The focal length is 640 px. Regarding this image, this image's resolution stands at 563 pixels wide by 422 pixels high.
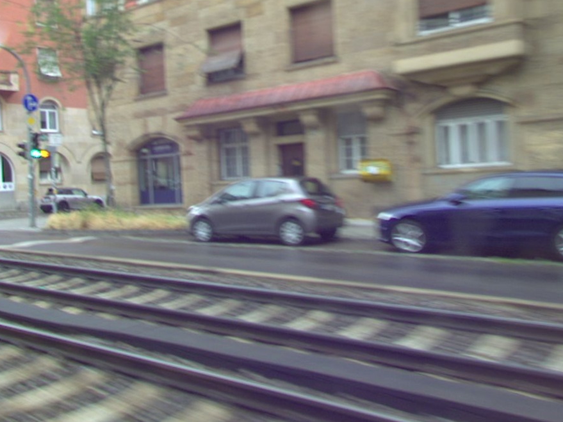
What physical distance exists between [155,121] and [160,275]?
13.2 meters

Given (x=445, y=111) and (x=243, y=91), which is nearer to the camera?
(x=445, y=111)

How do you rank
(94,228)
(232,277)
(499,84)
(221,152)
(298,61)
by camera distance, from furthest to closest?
(221,152)
(298,61)
(94,228)
(499,84)
(232,277)

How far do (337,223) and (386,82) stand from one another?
4998 millimetres

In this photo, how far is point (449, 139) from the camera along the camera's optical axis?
1703cm

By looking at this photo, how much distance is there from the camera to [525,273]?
1028 cm

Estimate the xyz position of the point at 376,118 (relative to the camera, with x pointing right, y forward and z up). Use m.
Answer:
(2.48, 17.00, 2.37)

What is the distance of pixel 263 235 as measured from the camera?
14.1 meters

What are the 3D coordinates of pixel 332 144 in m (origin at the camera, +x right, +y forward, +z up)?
(1.42, 18.38, 1.86)

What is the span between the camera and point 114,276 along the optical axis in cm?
985

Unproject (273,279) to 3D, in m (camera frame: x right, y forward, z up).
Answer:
(-0.12, 8.87, -0.91)

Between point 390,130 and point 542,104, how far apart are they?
3.74m

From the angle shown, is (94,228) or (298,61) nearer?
(94,228)

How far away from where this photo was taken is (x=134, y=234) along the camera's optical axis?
1681 centimetres

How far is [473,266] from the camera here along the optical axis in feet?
35.6

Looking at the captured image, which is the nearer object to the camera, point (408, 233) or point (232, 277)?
point (232, 277)

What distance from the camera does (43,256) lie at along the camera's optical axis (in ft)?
40.6

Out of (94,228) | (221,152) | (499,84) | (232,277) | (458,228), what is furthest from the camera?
(221,152)

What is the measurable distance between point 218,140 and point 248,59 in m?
4.43

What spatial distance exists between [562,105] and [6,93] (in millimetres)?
32017

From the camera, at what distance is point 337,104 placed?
56.8 ft

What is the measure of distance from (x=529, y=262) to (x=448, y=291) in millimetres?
2653

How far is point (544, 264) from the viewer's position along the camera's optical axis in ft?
35.1
